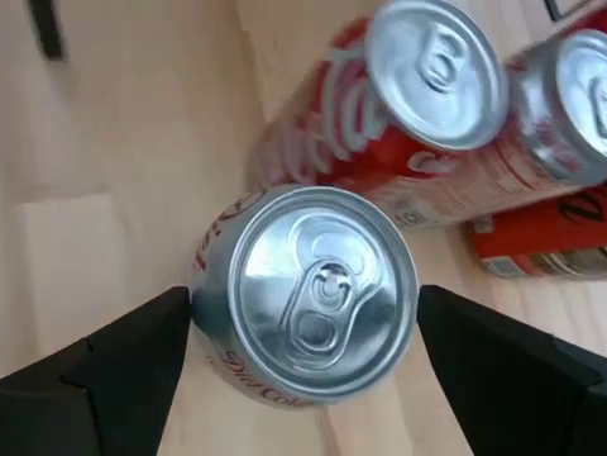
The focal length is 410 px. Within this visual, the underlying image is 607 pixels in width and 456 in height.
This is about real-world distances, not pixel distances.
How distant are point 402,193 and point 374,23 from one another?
63 mm

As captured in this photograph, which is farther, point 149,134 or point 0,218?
point 149,134

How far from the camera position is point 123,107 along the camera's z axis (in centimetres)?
21.3

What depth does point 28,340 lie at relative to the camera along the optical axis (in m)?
0.175

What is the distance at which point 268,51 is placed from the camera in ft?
0.842

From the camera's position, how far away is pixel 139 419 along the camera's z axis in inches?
2.90

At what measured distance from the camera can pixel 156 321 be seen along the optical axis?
0.265 feet

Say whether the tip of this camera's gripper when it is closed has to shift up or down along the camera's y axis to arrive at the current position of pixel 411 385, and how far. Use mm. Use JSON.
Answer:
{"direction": "down", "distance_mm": 76}

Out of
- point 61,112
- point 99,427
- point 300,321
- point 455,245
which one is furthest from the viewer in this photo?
point 455,245

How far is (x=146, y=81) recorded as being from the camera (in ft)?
0.723

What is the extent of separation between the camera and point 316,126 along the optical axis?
5.92 inches

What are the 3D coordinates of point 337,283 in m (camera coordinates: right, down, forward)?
(0.008, 0.013, 0.100)

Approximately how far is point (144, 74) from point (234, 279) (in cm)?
17.7

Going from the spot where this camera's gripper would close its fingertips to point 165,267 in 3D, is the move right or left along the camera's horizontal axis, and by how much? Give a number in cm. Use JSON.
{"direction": "left", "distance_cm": 7.3}

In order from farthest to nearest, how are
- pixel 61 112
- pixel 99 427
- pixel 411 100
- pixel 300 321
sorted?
pixel 61 112 > pixel 411 100 > pixel 300 321 > pixel 99 427

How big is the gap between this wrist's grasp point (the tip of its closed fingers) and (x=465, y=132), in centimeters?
7.9

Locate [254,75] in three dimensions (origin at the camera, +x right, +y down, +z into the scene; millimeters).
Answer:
(-30, -94, 249)

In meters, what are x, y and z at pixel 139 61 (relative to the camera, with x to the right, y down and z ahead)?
(-0.092, -0.093, 0.221)

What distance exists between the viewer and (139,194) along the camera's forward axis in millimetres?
208

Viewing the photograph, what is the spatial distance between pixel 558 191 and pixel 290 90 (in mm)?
156

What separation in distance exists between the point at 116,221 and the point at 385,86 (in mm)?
145

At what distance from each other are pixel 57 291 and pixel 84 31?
0.140m

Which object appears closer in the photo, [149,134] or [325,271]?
[325,271]

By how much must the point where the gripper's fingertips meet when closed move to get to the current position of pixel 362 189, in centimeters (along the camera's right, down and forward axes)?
(2.1, -3.4, 4.9)

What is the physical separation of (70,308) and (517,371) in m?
0.185

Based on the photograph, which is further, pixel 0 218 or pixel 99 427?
pixel 0 218

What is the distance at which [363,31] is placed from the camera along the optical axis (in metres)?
0.132
